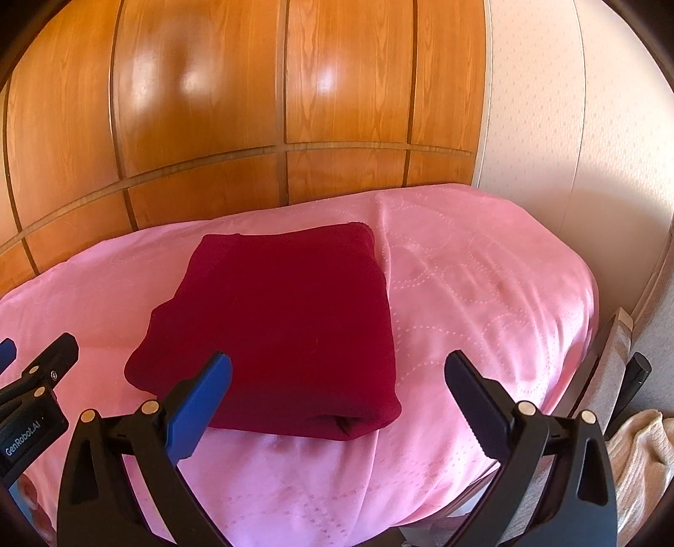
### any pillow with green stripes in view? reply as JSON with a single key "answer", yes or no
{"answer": "no"}

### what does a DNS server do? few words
Translates domain names to IP addresses

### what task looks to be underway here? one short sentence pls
It looks like cloth is being folded or tidied on a bed.

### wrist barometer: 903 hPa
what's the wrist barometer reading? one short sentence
The wrist barometer reads 903 hPa.

### Quick one: depth of the bed at pixel (485,295)?
31.7 centimetres.

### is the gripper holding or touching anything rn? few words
Nothing that I can see.

